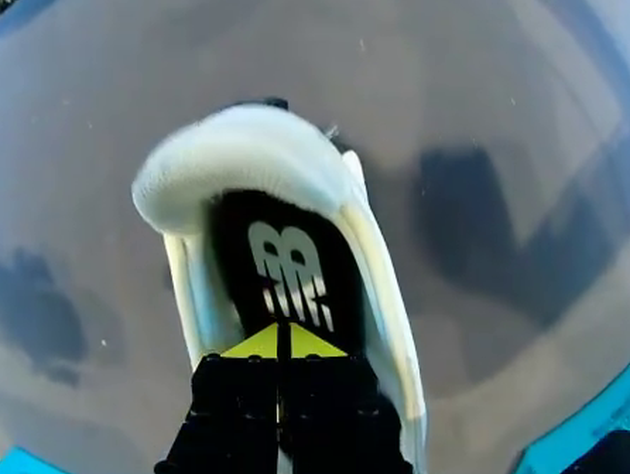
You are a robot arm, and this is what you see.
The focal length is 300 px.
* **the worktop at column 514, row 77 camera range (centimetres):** 16
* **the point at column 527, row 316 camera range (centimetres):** 19
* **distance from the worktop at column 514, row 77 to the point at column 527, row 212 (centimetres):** 10
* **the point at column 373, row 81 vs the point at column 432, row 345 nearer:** point at column 373, row 81
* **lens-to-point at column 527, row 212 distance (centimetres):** 18
